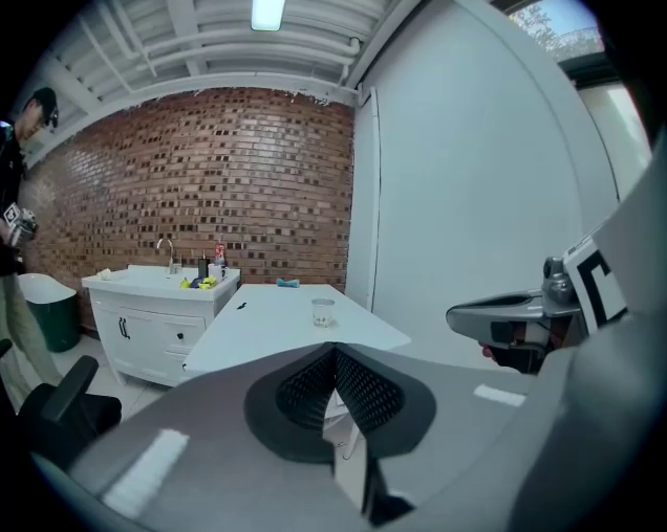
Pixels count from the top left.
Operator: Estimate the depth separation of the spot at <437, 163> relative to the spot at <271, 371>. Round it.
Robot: It's 45 centimetres deeper.
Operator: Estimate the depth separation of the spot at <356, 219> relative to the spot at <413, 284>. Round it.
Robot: It's 51 centimetres deeper.
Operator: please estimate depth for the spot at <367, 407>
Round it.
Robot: It's roughly 7 centimetres from the lens.
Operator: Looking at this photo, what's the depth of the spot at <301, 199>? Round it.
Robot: 113 centimetres, roughly.
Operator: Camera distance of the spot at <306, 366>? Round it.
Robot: I'd estimate 8 centimetres.
